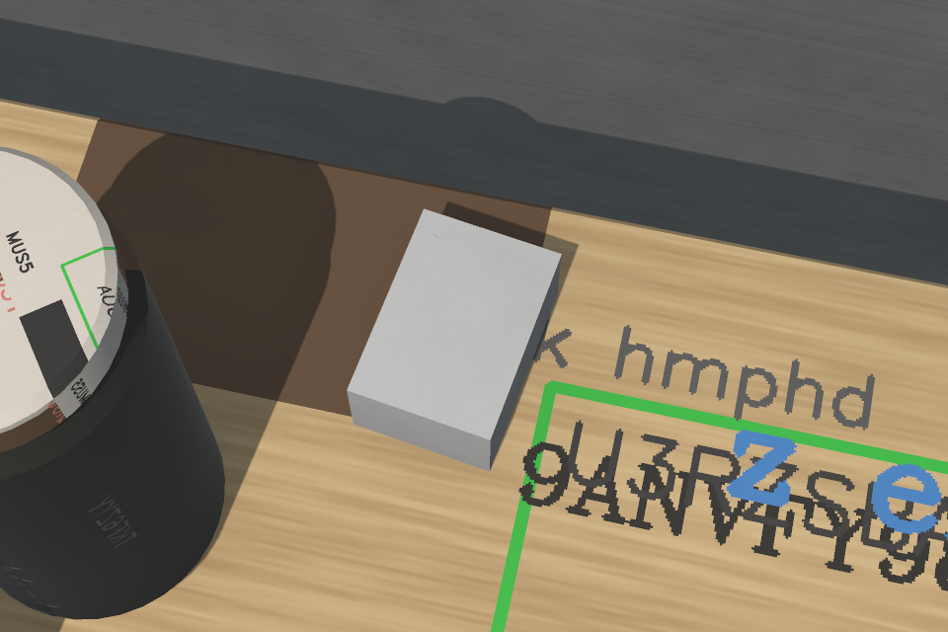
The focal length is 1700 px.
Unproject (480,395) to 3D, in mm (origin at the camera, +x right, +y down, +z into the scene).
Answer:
(2, 21, 446)

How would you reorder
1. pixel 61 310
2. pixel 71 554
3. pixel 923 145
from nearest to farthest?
pixel 61 310, pixel 71 554, pixel 923 145

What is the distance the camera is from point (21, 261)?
13.14 inches

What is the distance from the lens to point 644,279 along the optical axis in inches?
19.21

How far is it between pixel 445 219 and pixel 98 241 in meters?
0.15

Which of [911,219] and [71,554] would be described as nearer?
[71,554]

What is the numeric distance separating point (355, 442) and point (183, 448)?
7.9 centimetres

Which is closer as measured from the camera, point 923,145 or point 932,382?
point 932,382

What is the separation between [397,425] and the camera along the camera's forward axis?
1.501 feet

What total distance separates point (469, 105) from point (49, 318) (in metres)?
0.65

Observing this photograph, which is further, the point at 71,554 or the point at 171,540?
the point at 171,540

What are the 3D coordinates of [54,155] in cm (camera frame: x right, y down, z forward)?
(-12.5, -4.8, 50.4)

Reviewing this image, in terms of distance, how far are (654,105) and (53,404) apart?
63.1 cm

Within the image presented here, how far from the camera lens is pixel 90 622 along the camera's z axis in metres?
0.45

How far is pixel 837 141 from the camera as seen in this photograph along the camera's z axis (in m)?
0.91

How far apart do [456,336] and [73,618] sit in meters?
0.12

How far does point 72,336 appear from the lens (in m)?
0.33

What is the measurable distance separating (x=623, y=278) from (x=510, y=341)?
52 mm

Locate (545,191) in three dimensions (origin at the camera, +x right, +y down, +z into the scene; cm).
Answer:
(4.4, -7.6, 103.5)

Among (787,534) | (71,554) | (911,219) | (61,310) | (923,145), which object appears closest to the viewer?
(61,310)

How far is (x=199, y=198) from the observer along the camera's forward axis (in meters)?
0.50

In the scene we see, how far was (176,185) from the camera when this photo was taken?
50.0 centimetres

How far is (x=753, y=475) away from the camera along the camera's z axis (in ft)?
1.52
